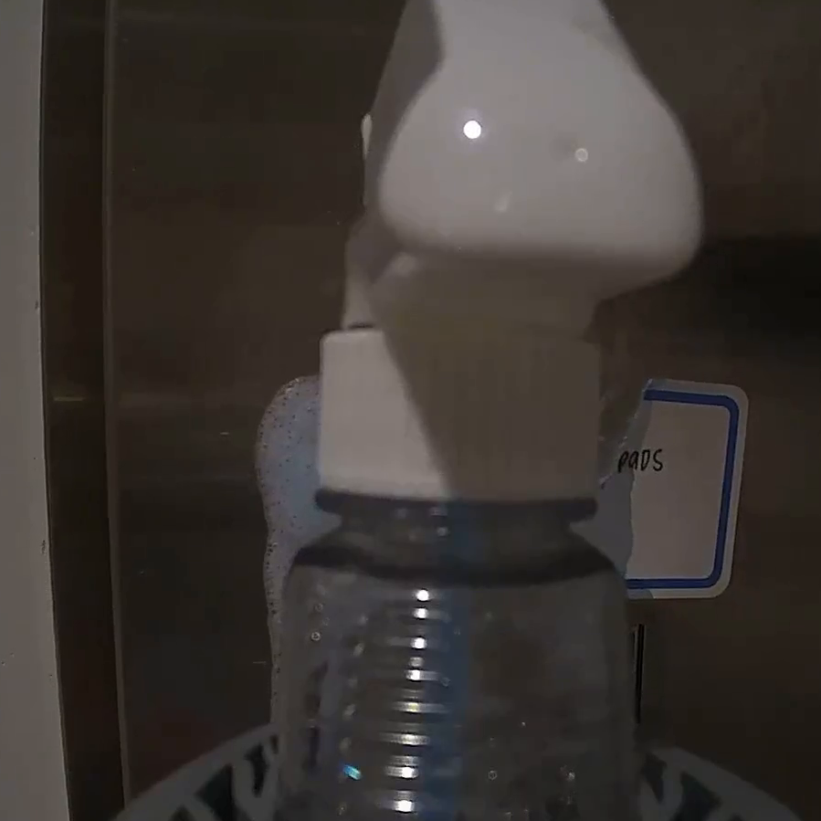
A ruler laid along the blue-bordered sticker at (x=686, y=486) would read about 5.9 centimeters.
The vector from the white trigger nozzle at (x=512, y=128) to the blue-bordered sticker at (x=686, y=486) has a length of 17.1 centimeters.
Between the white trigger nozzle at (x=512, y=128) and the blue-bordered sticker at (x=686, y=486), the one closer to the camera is the white trigger nozzle.
